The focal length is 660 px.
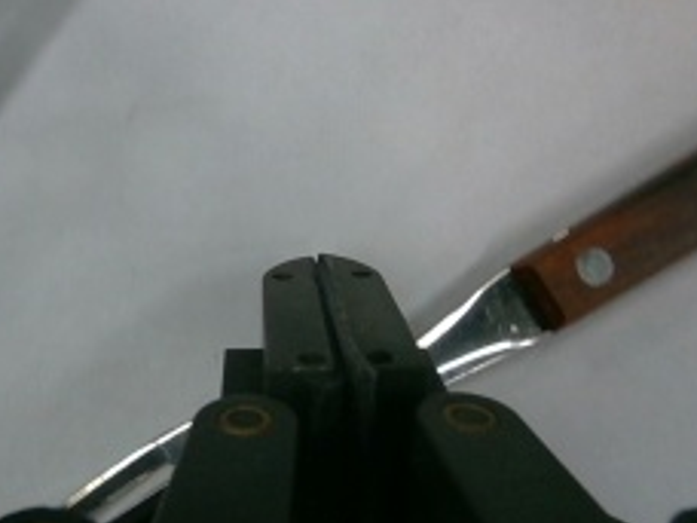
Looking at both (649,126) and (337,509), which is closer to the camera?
(337,509)

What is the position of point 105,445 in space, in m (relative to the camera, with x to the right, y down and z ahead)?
(-0.042, 0.032, 0.109)

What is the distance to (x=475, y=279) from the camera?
4.66 inches

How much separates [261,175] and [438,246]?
0.03m

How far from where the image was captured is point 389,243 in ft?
0.39

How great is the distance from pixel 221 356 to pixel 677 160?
0.09 metres

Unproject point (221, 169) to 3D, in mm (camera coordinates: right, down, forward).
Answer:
(-23, -16, 116)

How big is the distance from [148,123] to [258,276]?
34 millimetres

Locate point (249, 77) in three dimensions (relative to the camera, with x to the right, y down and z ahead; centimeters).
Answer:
(-1.8, -3.3, 11.9)

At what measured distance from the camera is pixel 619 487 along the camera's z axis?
11.7 centimetres

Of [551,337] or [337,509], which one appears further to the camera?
[551,337]

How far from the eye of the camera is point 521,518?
0.185 feet

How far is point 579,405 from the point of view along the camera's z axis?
11.8cm

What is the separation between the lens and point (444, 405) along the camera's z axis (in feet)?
0.24

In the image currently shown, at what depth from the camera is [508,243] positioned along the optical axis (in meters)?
0.12

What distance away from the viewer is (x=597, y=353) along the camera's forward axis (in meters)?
0.12

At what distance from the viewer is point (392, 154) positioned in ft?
0.39

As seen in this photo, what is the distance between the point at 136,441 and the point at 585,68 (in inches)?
4.06

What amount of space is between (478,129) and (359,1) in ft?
0.10

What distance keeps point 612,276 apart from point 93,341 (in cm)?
8.7

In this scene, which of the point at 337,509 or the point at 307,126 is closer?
the point at 337,509
